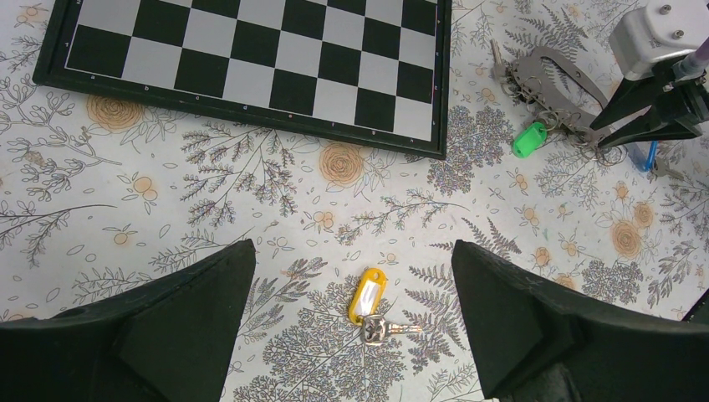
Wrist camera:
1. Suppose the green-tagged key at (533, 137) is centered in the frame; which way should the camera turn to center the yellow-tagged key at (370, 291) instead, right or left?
Left.
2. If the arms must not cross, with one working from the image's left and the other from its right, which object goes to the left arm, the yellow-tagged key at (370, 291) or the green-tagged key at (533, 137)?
The yellow-tagged key.
